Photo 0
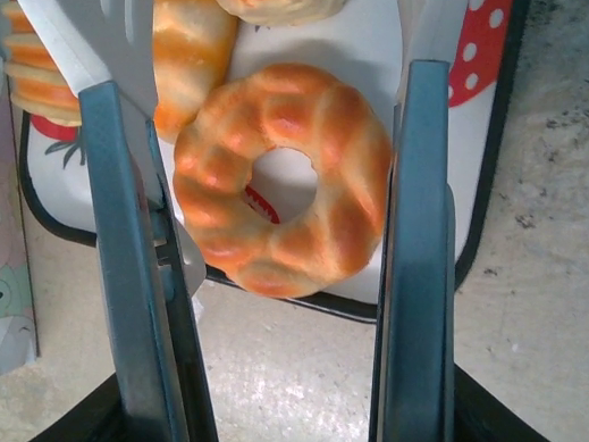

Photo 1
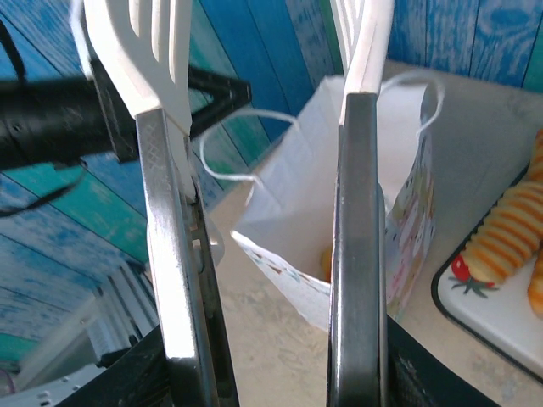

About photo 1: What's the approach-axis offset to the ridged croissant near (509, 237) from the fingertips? Roughly 27.5 cm
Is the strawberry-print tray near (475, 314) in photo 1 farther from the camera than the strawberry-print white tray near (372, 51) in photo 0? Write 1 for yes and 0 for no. 1
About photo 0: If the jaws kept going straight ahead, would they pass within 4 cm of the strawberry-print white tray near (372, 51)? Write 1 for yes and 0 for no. 0
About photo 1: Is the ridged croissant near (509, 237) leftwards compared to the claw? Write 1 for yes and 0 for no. 0
